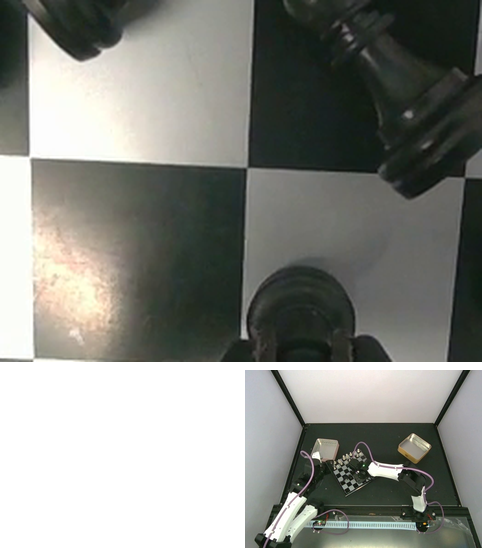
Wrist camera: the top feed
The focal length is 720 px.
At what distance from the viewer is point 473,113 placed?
0.084 metres

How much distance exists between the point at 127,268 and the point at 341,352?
0.037 metres

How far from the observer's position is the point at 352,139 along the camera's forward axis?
102 mm

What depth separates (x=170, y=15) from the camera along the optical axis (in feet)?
0.326

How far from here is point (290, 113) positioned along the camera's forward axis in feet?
0.335

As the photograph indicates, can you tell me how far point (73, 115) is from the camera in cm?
10.4

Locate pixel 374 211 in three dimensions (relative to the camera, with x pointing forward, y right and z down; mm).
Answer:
(105, 19, 4)

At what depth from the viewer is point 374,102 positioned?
0.303 ft

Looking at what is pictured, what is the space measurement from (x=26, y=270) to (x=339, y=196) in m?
0.048

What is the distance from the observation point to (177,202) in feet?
0.349

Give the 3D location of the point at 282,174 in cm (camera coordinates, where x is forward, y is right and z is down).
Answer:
(10.4, 0.6, -0.1)

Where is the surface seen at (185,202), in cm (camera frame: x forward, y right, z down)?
(10.6, -0.8, 0.3)

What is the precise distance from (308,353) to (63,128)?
0.152ft

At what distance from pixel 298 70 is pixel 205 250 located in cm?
3.0

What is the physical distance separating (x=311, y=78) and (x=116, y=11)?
0.094ft

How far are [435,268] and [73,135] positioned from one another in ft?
0.185

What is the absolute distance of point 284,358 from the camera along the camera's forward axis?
0.306 feet

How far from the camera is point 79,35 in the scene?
3.38 inches
